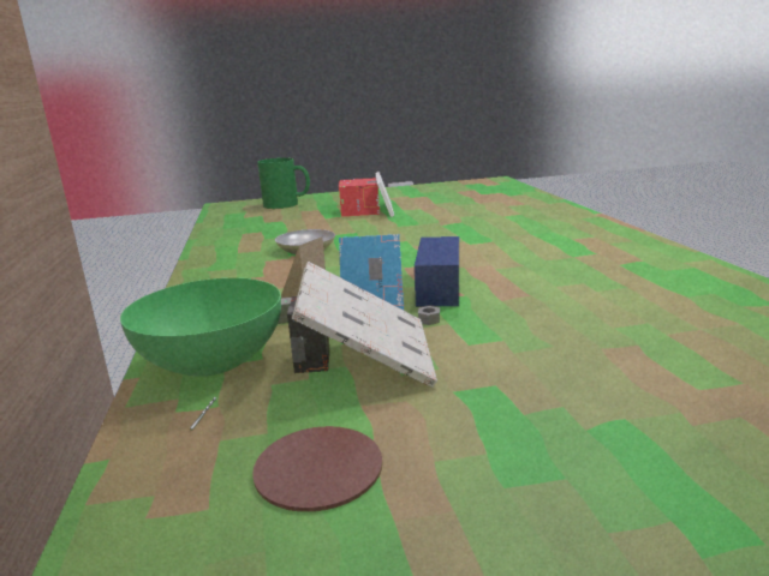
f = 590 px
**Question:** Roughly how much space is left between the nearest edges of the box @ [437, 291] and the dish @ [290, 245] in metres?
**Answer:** approximately 0.204 m

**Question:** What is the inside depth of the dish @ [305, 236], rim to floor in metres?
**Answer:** approximately 0.019 m

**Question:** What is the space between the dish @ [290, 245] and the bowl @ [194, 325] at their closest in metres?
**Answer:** approximately 0.294 m

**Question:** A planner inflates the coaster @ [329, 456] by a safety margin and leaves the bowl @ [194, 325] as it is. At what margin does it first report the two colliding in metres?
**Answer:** approximately 0.119 m

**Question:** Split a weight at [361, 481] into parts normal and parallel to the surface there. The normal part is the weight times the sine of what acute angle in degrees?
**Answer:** approximately 89°

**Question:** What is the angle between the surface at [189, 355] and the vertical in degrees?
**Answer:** approximately 20°

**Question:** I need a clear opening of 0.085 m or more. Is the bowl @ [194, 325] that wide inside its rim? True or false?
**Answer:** true

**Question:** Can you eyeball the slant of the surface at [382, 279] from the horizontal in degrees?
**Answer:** approximately 53°

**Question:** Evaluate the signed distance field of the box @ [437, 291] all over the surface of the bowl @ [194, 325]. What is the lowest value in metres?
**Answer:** approximately 0.181 m

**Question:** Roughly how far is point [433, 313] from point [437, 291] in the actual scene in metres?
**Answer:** approximately 0.055 m

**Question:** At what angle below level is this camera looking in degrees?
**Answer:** approximately 20°

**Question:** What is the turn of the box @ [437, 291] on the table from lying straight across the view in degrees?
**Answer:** approximately 83°

